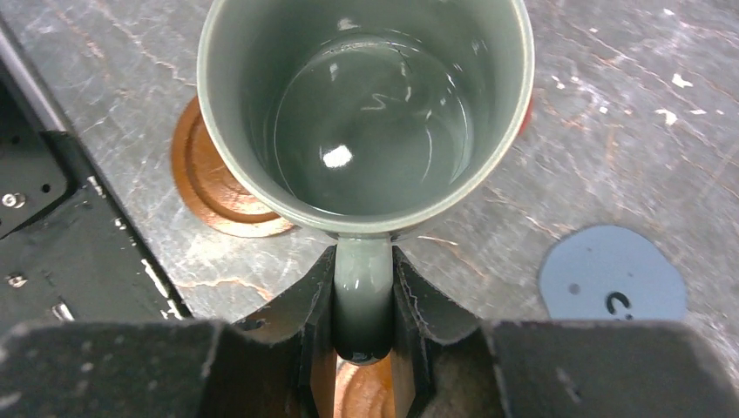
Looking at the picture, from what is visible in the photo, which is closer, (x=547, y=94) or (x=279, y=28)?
(x=279, y=28)

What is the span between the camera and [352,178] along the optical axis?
0.510 feet

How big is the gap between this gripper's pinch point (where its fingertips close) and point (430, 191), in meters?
0.036

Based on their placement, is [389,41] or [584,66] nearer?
[389,41]

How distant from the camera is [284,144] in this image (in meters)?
0.154

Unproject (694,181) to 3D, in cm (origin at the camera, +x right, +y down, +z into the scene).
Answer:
(20.8, -1.8, 23.7)

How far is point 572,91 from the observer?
0.801ft

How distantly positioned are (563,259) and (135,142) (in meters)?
0.295

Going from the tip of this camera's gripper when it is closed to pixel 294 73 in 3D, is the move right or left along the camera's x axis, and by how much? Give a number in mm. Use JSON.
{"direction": "left", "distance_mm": 27}

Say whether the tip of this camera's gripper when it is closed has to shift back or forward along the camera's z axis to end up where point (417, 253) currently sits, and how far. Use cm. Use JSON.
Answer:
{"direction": "forward", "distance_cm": 9.5}

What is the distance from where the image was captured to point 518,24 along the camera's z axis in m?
0.103

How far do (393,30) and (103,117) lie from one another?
0.225 meters

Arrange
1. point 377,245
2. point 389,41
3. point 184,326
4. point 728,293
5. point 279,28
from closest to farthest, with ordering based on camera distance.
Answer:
point 184,326, point 377,245, point 279,28, point 389,41, point 728,293

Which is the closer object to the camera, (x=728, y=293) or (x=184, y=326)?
(x=184, y=326)

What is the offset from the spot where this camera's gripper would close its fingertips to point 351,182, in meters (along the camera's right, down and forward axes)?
(-0.005, -0.028, 0.006)

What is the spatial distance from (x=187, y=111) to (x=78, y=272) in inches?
5.16

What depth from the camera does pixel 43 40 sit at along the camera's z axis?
26.5 centimetres

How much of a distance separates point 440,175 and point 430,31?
5.4 centimetres

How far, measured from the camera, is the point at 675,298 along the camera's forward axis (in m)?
0.234

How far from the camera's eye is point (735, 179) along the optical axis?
0.236 m

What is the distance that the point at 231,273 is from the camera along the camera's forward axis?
250mm

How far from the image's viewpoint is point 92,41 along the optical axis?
0.862ft

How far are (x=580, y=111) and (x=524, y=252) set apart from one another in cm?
9.9

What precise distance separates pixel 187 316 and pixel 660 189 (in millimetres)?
318

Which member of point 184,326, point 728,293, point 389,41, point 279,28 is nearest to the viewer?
point 184,326

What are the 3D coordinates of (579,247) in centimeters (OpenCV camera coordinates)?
(13.4, 2.4, 23.8)

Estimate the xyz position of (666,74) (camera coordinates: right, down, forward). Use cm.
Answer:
(19.3, -8.8, 24.1)
